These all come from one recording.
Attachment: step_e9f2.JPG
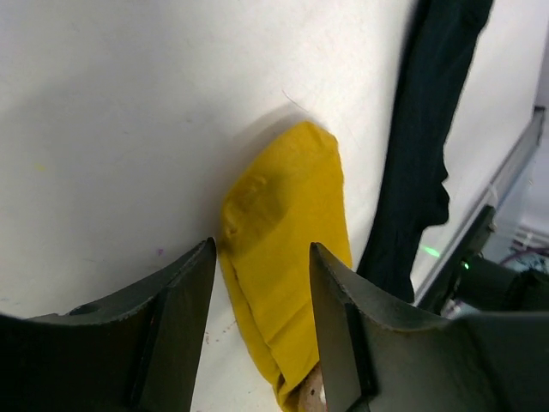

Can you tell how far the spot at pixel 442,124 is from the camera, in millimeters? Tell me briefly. That's 251 millimetres.
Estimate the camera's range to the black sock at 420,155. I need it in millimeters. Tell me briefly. Roughly 245 millimetres.
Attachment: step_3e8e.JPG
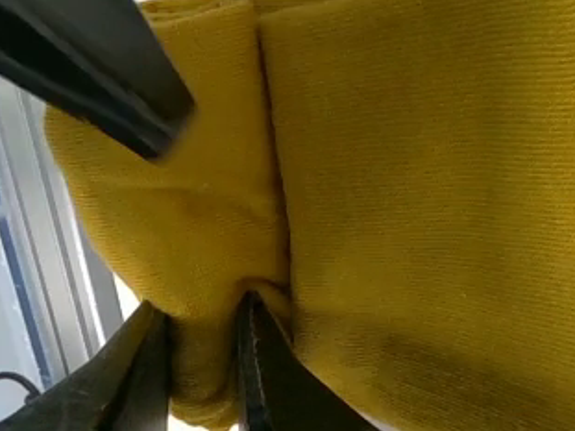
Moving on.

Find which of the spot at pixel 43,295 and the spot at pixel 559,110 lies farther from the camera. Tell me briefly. My answer is the spot at pixel 43,295.
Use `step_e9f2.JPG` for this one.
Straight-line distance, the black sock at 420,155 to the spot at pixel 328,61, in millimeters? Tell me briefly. About 121 millimetres apart.
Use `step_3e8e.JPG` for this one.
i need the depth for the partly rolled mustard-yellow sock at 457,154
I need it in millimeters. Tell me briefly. I'd say 104 millimetres.
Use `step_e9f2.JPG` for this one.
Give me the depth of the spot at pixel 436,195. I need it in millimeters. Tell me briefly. It's about 283 millimetres away.
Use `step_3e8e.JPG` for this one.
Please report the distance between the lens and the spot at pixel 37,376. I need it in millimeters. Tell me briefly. I'd say 303 millimetres.
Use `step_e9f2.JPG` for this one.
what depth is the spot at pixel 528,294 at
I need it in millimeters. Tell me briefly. I'd estimate 356 millimetres.
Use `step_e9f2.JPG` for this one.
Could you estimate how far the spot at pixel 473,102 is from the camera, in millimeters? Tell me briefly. Estimated at 304 millimetres.
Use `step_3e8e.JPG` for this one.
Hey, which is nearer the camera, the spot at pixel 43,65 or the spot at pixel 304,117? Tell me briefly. the spot at pixel 43,65
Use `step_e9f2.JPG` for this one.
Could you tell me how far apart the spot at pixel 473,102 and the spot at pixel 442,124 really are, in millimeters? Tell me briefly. Roughly 83 millimetres in a straight line.
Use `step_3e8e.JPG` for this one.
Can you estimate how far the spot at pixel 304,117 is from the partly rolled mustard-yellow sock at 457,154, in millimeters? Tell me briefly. 29 millimetres or so.
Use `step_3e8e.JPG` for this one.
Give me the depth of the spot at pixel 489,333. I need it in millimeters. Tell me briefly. Maybe 110 millimetres.
